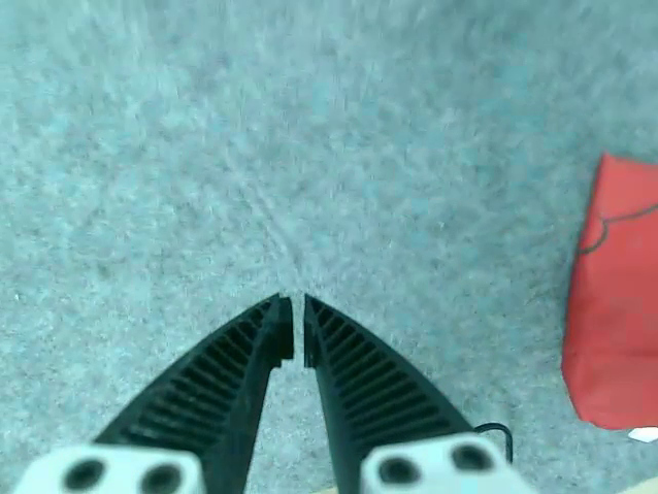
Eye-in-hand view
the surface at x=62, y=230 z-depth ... 27.3 cm.
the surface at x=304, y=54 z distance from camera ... 24.3 cm.
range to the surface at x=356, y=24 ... 23.8 cm.
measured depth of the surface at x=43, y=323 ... 28.5 cm.
